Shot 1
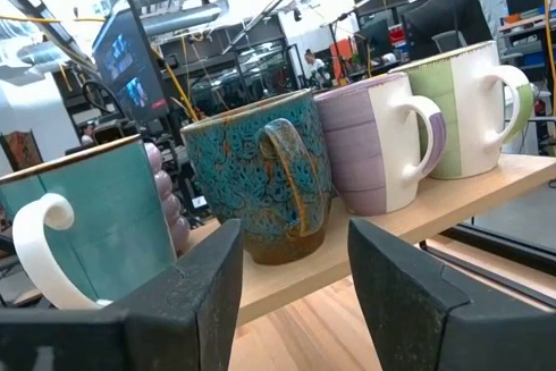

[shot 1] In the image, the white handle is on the left.
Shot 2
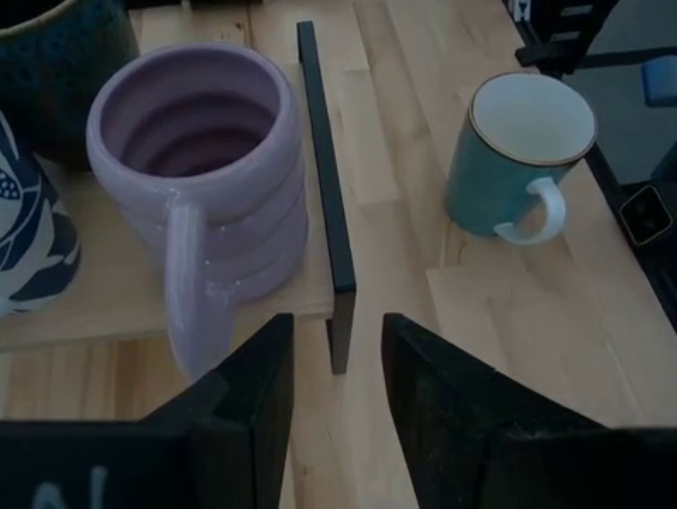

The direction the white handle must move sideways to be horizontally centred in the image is left.
